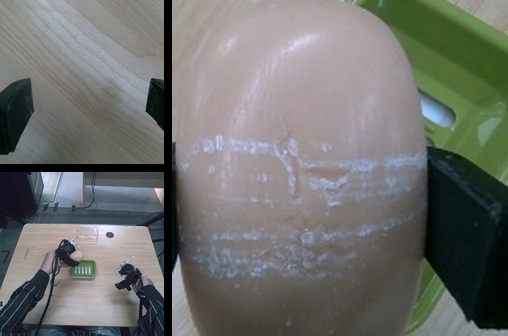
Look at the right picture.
(1) Work out how far the soap dish seen at (496, 77) is from the camera's viewpoint. Report lengths in mm. Answer in JSON.
Solution: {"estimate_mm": 179}
(2) Work out how far the spot at pixel (246, 195) is from the camera's viewpoint. Report lengths in mm. Answer in JSON.
Solution: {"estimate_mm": 73}
(3) Compared with the spot at pixel (380, 91), is the spot at pixel (494, 124) closer to the camera? Answer in JSON.
Solution: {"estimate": false}
(4) The soap bar seen at (299, 185) is how far from the camera? Report lengths in mm. Answer in JSON.
Solution: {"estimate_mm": 74}
(5) Report the point-to-point distance between the soap bar seen at (299, 185) and the soap dish seen at (496, 77). Report lengths in mm. Answer in JSON.
Solution: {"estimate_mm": 134}
(6) Depth estimate for the spot at pixel (240, 108), please. Report lengths in mm. Answer in JSON.
Solution: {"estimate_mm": 74}
(7) What is the depth value of the spot at pixel (254, 109)? Report lengths in mm. Answer in JSON.
Solution: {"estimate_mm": 74}
(8) The spot at pixel (308, 122) is less than 44 mm from camera, true? Answer in JSON.
Solution: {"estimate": false}
